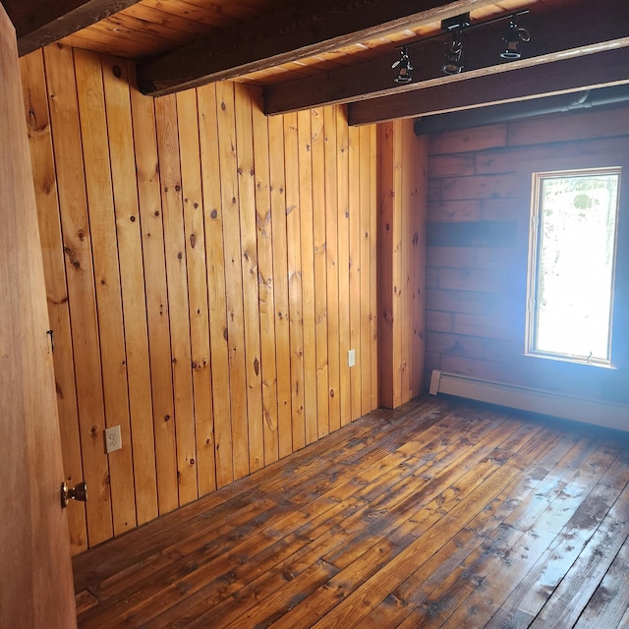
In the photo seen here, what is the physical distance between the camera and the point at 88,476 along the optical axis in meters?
2.56

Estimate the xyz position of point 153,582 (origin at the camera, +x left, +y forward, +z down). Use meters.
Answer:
(0.67, 2.33, 1.12)

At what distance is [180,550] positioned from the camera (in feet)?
8.39

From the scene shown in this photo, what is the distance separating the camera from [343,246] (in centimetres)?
389

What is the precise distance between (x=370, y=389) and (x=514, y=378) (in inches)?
43.7

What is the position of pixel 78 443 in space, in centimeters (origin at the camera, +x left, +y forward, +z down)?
(107, 251, 58)

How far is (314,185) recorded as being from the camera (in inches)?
142

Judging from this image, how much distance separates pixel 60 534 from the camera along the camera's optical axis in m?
1.26

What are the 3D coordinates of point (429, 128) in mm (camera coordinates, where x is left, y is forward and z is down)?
(-865, 4168, -1396)

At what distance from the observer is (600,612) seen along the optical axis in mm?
2078

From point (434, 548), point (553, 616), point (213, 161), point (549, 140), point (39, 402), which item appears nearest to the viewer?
point (39, 402)

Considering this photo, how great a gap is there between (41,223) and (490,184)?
3145mm

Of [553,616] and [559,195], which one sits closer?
[553,616]

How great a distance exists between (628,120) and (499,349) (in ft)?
5.87

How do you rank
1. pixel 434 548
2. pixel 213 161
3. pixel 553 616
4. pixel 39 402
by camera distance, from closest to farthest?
pixel 39 402, pixel 553 616, pixel 434 548, pixel 213 161

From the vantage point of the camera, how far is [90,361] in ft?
8.30

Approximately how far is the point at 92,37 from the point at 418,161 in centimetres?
271

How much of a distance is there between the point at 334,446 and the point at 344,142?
2.06 meters

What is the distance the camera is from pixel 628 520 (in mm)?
2727

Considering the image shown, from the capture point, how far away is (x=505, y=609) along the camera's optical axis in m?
2.11

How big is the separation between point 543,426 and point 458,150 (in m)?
2.16

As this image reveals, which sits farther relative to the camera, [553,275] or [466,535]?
[553,275]

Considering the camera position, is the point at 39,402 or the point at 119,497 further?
the point at 119,497
